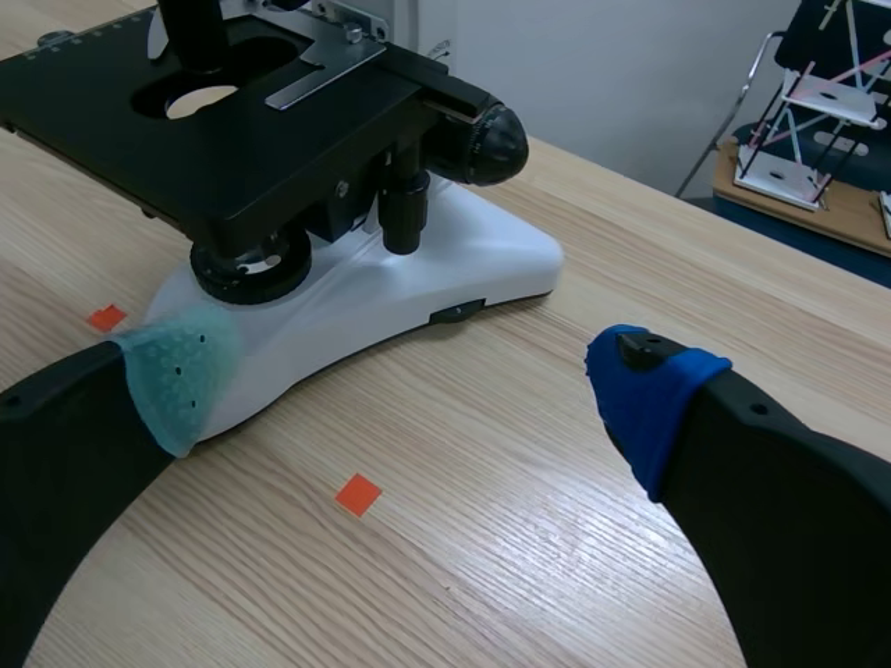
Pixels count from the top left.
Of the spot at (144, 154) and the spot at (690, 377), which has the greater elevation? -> the spot at (690, 377)
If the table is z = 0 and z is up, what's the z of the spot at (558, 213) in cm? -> 0.0 centimeters
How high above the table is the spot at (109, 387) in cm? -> 22.4 centimeters
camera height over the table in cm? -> 31.1 centimeters
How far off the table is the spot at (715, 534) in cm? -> 22.4 centimeters
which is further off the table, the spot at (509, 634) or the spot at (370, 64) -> the spot at (370, 64)
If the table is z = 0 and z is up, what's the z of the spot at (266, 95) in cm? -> 19.0 centimeters
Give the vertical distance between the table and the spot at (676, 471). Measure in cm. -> 22.0 centimeters
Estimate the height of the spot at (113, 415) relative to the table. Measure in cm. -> 21.9 centimeters
